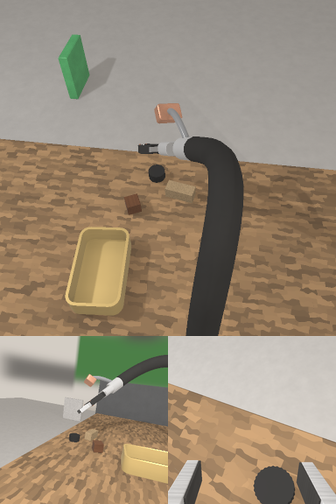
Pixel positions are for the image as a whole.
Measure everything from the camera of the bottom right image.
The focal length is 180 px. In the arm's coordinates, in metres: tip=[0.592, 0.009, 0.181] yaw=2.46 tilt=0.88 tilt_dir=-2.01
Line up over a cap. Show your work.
Cap: pixel (274, 486)
Where the gripper would land if it went straight down: (271, 492)
Gap right in the image ≈ 0.003 m
Gap up in the image ≈ 0.005 m
Image right, in the arm's axes = (cos(yaw), sin(yaw)) = (cos(2.46), sin(2.46)) = (-0.777, 0.630)
Image up, in the arm's axes = (-sin(yaw), cos(yaw)) = (-0.630, -0.777)
Move = gap right × image right + gap up × image up = 0.003 × (-0.777, 0.630) + 0.005 × (-0.630, -0.777) = (-0.005, -0.002) m
New position = tip + move = (0.592, 0.009) + (-0.005, -0.002) = (0.587, 0.007) m
Length of the move = √((-0.005)² + (-0.002)²) = 0.005 m
Lined up before the move (within 0.02 m)? 0.005 < 0.02, so yes
